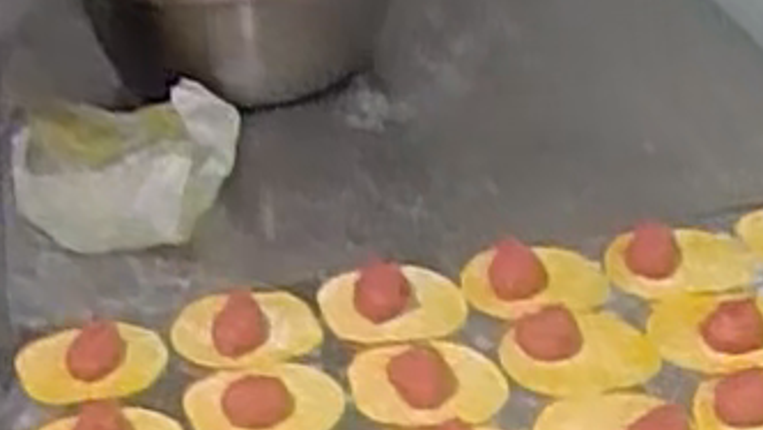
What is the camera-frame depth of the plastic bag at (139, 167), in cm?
109.3
